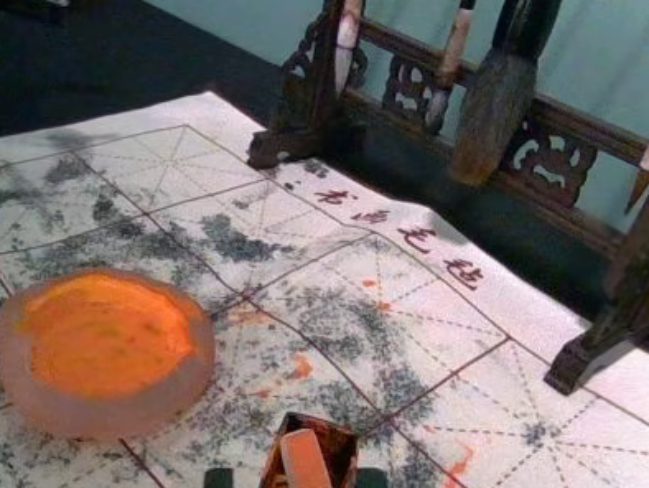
How much farther from the camera is pixel (x=445, y=289) than the dish located at (x=96, y=417)? Tell me briefly.
By about 120 mm.

distance from camera to the orange ink located at (x=112, y=328)? Tell me briefly.
283 mm or so.

is pixel (x=210, y=442) nearer to camera compared to the small block located at (x=310, y=473)
True or false?
False

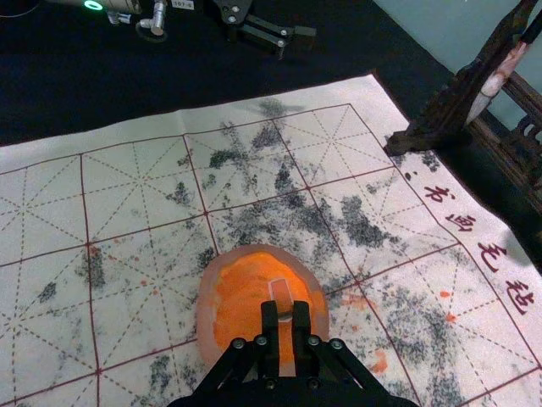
distance from camera to the dish located at (x=207, y=319)? Tell me briefly.
229 mm or so.

is the block located at (x=280, y=292) nearer to camera compared to pixel (x=389, y=50)
True or false?
True

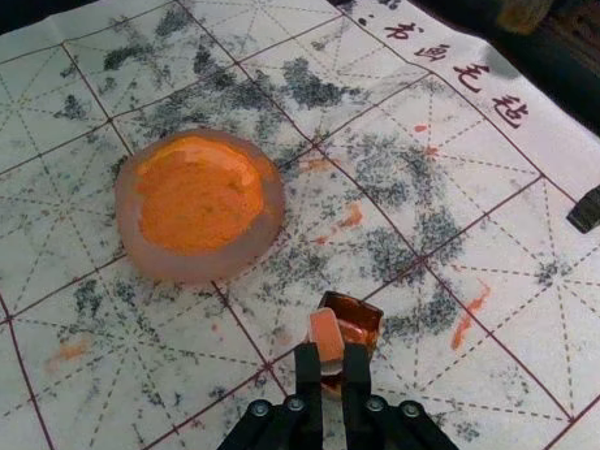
distance from camera to the block located at (x=326, y=336)? Tell me briefly.
166 mm or so.

is the glossy brown holder located at (x=354, y=316) nearer to camera compared to pixel (x=61, y=117)
True or false?
True

